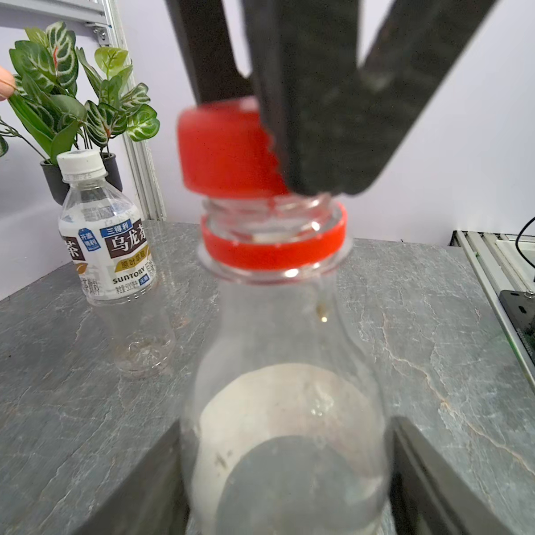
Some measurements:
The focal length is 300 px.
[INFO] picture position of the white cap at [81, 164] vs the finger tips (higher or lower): higher
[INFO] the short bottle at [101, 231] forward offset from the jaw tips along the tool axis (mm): 171
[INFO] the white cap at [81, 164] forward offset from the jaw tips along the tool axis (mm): 183
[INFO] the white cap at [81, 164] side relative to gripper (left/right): left
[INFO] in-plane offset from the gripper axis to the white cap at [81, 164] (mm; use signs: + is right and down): (-162, -47)
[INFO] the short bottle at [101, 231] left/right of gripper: left
